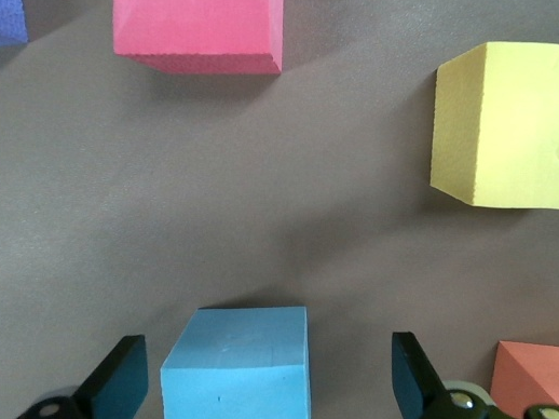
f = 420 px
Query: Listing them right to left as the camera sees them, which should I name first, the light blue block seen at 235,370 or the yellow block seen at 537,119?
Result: the yellow block
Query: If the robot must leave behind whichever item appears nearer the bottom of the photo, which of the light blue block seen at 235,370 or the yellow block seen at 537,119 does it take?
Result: the yellow block
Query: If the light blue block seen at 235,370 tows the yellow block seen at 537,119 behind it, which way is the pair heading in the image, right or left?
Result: left
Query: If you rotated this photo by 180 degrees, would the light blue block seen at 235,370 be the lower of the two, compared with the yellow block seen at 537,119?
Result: no
